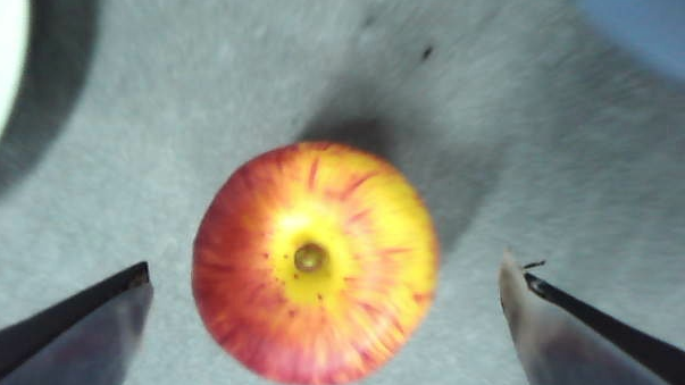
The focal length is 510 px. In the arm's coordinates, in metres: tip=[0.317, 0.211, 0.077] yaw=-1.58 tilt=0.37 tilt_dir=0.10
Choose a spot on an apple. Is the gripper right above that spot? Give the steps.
Apple: pixel (314, 261)
Where the gripper would land: (330, 276)
Offset right in the image ≈ -0.004 m
Offset up in the image ≈ 0.003 m
Image right, in the arm's axes = (cos(yaw), sin(yaw)) = (cos(-1.58), sin(-1.58)) = (-0.009, -1.000)
Image up, in the arm's axes = (-sin(yaw), cos(yaw)) = (1.000, -0.009)
Move = offset right * image right + offset up * image up = -0.004 * (-0.009, -1.000) + 0.003 * (1.000, -0.009) = (0.003, 0.004) m
New position = tip + move = (0.317, 0.211) + (0.003, 0.004) = (0.320, 0.215) m
Length of the move = sqrt(0.003^2 + 0.004^2) = 0.005 m
Lined up (within 0.02 m)? 0.005 < 0.02, so yes
